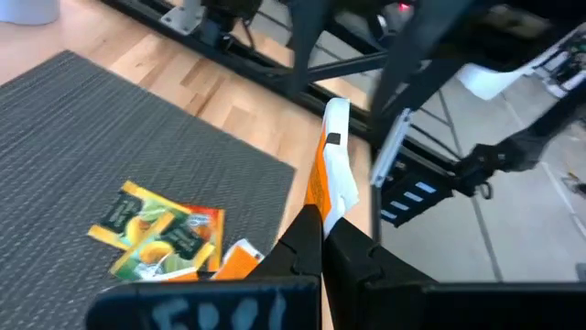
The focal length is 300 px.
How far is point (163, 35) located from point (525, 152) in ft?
2.23

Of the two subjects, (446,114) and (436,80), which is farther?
(446,114)

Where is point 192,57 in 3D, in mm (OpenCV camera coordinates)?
(-176, -189, 505)

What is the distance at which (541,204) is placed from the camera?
111.11 inches

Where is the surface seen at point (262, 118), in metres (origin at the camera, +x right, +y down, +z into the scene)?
(-0.056, -0.082, 0.498)

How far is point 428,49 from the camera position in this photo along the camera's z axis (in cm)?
12.7

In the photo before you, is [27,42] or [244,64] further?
[244,64]

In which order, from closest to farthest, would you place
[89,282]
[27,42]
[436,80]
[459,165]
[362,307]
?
1. [362,307]
2. [89,282]
3. [27,42]
4. [436,80]
5. [459,165]

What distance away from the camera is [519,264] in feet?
6.87

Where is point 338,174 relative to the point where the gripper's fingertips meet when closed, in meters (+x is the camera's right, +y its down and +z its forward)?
(0.005, -0.017, -0.002)

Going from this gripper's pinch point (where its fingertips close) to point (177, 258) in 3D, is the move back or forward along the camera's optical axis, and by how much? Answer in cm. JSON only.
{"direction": "forward", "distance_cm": 19.3}

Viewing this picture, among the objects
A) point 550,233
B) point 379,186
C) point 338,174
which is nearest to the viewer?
point 338,174

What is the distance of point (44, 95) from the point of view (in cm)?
34.4

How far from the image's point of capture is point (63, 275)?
25.8 centimetres

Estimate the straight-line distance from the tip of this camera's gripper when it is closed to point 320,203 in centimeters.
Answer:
0.7

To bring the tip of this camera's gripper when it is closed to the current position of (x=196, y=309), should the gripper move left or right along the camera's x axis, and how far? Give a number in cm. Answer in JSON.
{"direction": "left", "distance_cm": 2.2}

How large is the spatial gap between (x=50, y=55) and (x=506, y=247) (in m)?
2.66

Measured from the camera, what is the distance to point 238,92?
1.669 feet

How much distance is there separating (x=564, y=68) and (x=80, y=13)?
20.421 feet

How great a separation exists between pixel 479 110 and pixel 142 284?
4.18 metres

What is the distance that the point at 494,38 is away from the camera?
0.513ft

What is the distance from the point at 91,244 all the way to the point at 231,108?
0.27 meters

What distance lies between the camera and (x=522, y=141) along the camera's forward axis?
21.51 inches

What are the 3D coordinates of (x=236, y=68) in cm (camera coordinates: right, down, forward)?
(-10.5, -17.8, 52.9)

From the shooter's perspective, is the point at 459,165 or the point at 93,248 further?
the point at 459,165

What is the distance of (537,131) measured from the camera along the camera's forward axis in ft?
1.75

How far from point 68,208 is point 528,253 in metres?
2.85
